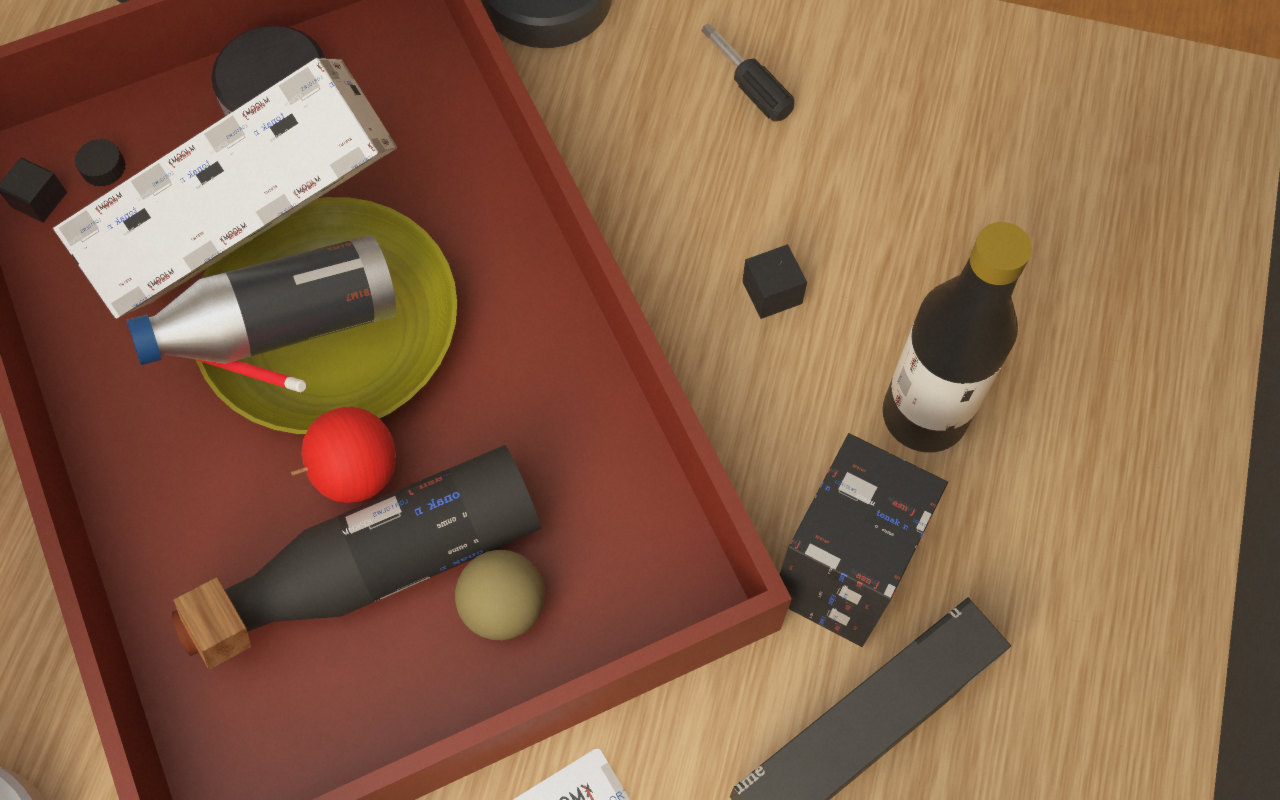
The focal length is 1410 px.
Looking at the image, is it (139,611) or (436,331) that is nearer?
(139,611)

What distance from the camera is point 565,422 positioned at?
0.97m

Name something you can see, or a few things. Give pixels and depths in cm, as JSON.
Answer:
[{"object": "bottle", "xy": [387, 545], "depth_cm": 87.5}, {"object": "box", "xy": [858, 538], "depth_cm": 81.9}]

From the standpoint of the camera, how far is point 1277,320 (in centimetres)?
97.4

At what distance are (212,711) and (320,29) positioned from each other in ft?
1.74

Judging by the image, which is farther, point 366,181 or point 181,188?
point 366,181

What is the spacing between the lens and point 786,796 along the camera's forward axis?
832 mm

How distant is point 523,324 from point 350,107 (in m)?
0.20

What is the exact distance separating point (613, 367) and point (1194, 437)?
402 millimetres

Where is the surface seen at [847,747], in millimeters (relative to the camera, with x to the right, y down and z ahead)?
(124, 208, 843)

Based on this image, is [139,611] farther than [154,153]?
No

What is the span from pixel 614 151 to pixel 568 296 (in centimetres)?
12.8

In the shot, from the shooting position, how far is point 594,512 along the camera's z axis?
3.100 ft

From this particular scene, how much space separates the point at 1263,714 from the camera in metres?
0.83

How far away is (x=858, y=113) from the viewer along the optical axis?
1075mm

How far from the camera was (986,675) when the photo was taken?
904 mm

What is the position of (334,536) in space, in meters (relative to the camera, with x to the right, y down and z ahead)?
(-0.190, 0.085, 0.877)

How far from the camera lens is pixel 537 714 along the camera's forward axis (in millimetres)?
820
